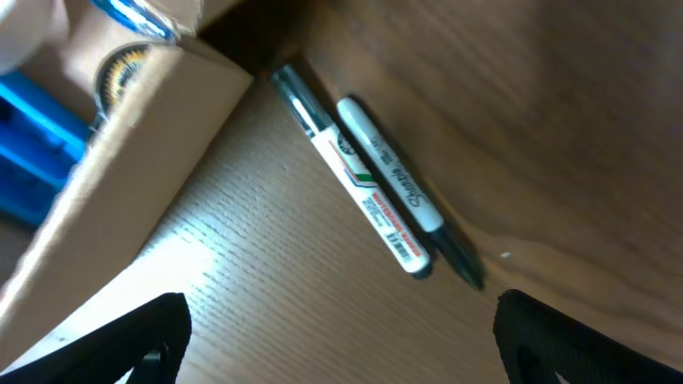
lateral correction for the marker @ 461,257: right
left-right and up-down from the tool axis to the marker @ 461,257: right by 7.0 centimetres, down by 4.6 centimetres
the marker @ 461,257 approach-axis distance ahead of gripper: 9.3 centimetres
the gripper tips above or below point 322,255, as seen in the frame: below
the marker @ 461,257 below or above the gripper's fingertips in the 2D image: above
